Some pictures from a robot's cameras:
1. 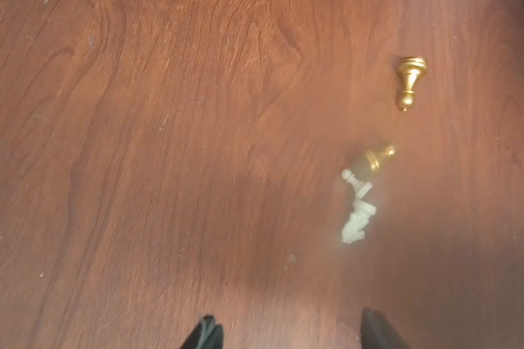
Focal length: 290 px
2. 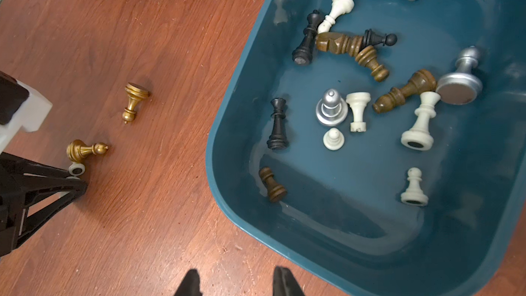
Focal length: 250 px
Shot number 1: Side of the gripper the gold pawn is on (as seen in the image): right
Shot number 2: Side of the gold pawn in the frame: left.
